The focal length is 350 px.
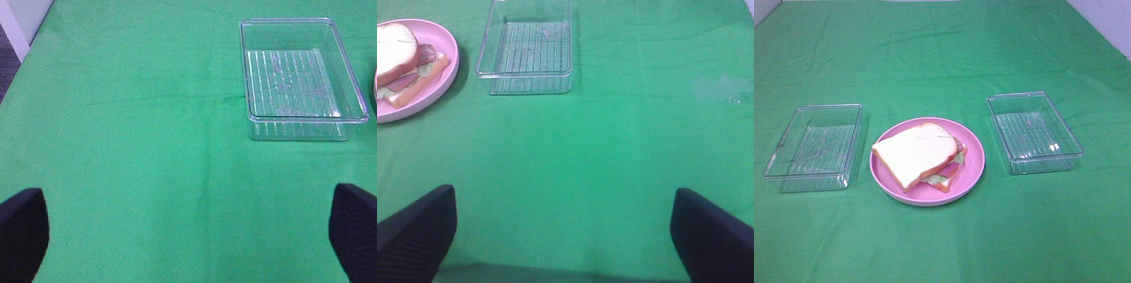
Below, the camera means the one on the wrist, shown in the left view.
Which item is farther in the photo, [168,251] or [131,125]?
[131,125]

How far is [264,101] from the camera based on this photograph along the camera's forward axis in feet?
1.56

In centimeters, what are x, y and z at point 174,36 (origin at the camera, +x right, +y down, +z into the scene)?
(-2.4, -16.9, 56.2)

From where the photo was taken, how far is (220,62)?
20.69 inches

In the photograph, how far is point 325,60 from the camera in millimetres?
518

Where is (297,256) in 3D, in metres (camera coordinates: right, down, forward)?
(0.107, 0.112, 0.359)

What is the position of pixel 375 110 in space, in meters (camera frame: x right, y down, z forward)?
(0.243, -0.041, 0.463)

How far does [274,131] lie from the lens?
43.3cm

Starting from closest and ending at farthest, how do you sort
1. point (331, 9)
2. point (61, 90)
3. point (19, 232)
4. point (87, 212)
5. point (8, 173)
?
point (19, 232) → point (87, 212) → point (8, 173) → point (61, 90) → point (331, 9)

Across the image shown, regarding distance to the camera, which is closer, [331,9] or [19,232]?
[19,232]

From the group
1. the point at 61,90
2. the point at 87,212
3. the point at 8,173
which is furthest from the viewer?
the point at 61,90

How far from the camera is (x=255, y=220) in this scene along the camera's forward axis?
0.38 metres

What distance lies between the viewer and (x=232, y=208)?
0.39 meters

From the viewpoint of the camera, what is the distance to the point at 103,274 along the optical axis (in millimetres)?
354

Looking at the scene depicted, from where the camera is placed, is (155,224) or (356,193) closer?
(356,193)

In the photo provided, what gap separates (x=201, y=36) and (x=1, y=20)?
310 millimetres

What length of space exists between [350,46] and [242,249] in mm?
362

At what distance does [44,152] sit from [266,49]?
349 mm

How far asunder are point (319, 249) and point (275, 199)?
0.07 m

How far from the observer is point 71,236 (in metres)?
0.38

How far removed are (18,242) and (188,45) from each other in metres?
0.48

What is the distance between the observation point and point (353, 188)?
11.4 centimetres

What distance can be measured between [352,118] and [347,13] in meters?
0.28
